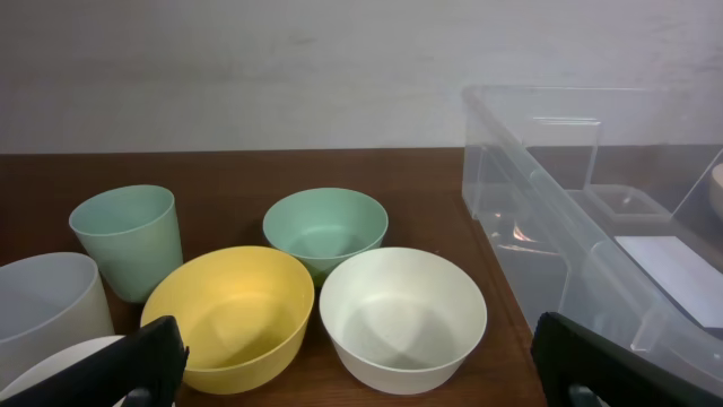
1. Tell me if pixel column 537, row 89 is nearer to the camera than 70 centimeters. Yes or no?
Yes
